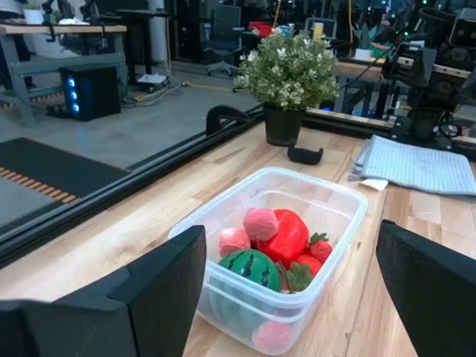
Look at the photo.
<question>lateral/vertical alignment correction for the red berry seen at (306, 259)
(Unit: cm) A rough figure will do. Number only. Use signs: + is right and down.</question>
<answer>(3, 11)</answer>
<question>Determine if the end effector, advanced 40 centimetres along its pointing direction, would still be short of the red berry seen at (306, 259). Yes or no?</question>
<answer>no</answer>
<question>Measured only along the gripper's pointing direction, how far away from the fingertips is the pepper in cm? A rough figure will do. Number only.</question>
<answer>15</answer>
